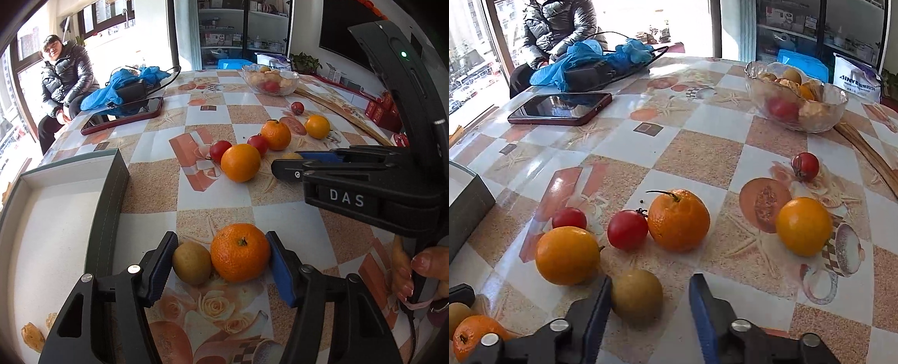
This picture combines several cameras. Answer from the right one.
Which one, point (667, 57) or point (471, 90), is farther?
point (471, 90)

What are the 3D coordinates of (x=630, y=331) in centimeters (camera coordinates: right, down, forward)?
(-2.1, 7.5, 10.2)

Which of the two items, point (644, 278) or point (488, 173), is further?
point (488, 173)

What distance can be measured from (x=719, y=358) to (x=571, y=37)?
137.1 centimetres

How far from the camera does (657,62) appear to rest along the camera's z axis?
1.376 ft

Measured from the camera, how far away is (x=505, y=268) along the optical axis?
0.13 metres

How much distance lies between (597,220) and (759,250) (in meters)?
0.11

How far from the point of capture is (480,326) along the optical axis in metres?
0.07

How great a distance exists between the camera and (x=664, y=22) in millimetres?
968

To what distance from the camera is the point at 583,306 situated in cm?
8.1

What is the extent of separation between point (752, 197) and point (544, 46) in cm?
142.3

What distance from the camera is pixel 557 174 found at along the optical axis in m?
0.19

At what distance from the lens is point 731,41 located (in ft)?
3.91

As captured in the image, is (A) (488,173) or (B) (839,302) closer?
(B) (839,302)

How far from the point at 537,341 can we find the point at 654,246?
0.300ft

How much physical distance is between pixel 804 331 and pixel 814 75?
131.9 centimetres

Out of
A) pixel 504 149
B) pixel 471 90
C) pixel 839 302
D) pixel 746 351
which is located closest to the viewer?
pixel 746 351

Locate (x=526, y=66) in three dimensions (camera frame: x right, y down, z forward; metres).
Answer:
(-0.801, -0.706, 1.062)

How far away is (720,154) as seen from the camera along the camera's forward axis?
0.664ft

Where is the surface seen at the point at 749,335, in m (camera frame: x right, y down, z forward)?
(0.027, 0.051, 0.066)

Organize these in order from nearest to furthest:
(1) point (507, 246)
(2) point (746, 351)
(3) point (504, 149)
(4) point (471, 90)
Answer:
(2) point (746, 351) < (1) point (507, 246) < (3) point (504, 149) < (4) point (471, 90)

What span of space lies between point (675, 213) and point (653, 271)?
0.120 feet

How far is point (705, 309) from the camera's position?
84mm
